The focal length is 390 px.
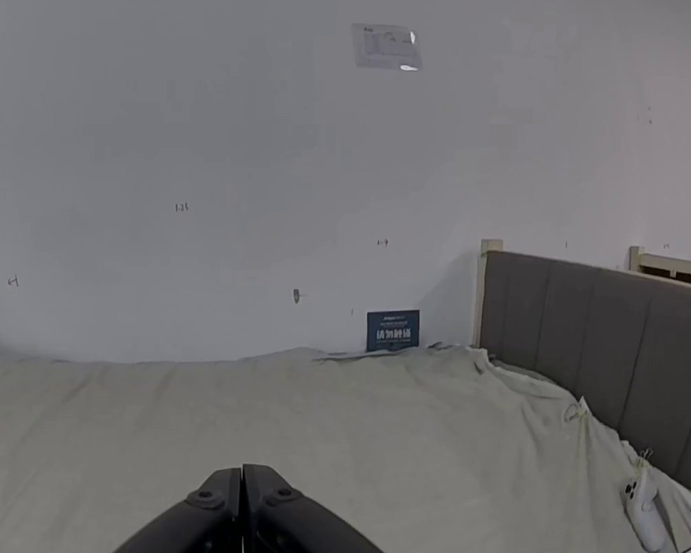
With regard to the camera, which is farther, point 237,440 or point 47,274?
point 47,274

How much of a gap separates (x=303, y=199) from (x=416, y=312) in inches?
19.96

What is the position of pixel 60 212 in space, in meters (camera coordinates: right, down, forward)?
(-0.885, -0.223, 0.995)

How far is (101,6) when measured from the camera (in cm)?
92.6

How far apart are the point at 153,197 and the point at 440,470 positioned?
1.035 m

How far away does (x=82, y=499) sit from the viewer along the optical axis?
1.342 feet

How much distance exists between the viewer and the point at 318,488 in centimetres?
52.0

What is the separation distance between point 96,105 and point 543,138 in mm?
1527

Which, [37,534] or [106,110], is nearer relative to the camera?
[37,534]

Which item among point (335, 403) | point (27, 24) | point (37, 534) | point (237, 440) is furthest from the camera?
point (27, 24)

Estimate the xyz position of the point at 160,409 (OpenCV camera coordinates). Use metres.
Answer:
(-0.384, 0.287, 0.730)

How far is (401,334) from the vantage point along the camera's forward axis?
1.263 metres

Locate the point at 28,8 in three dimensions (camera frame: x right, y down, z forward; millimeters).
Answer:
(-1041, -1015, 851)

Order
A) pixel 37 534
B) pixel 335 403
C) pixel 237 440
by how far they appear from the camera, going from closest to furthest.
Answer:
pixel 37 534 < pixel 237 440 < pixel 335 403

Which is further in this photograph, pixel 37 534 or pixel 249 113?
pixel 249 113

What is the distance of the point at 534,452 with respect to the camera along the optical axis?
586 mm

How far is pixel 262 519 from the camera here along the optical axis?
2.83 inches

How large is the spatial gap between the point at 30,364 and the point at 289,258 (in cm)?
89.4

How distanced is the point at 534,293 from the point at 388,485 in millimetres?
614

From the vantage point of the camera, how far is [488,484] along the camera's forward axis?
20.50 inches

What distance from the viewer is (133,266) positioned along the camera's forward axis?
1.067 meters

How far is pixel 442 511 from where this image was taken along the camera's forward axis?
47.3 cm

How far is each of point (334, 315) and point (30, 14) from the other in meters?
1.527
